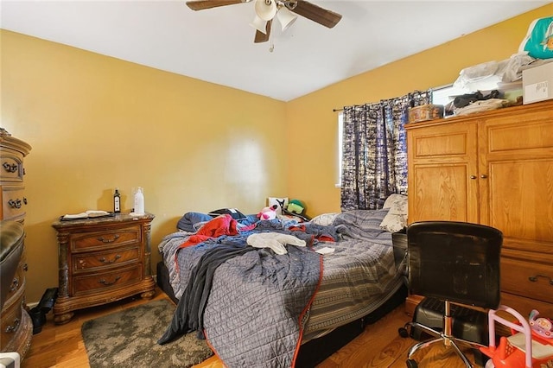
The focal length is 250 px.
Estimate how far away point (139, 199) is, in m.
2.729
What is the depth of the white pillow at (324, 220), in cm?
321.1
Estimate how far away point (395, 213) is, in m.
2.584
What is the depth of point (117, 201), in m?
2.727
